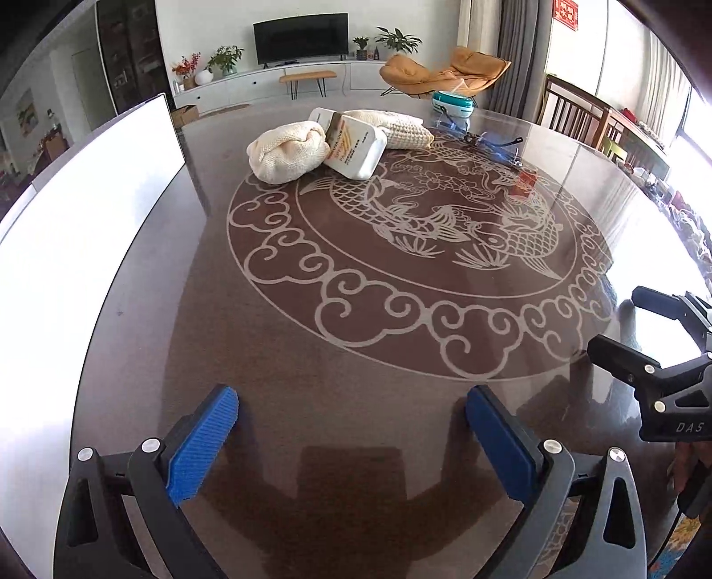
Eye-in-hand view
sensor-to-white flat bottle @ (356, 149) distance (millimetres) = 190
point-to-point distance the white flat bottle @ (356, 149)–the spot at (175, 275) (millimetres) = 163
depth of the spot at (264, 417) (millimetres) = 109
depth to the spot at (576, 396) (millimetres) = 106
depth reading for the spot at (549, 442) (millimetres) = 61
